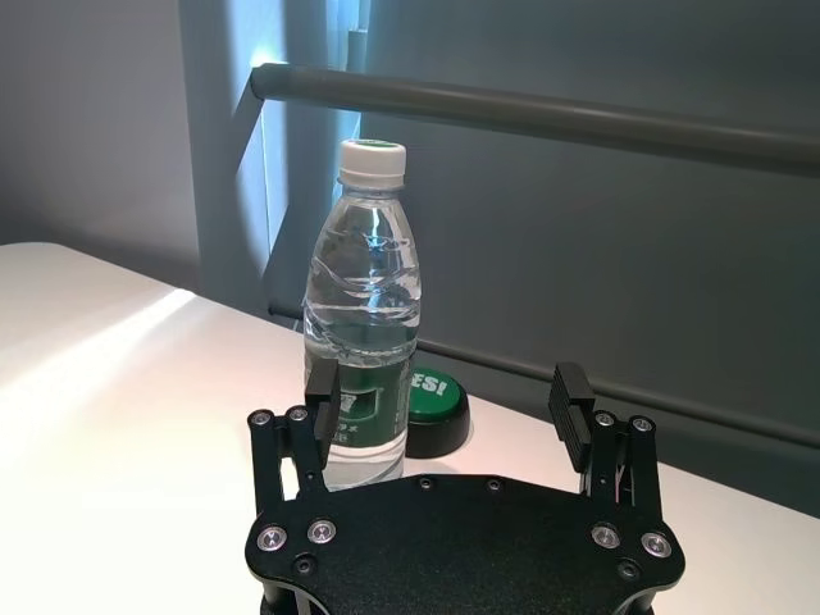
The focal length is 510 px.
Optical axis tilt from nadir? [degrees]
65°
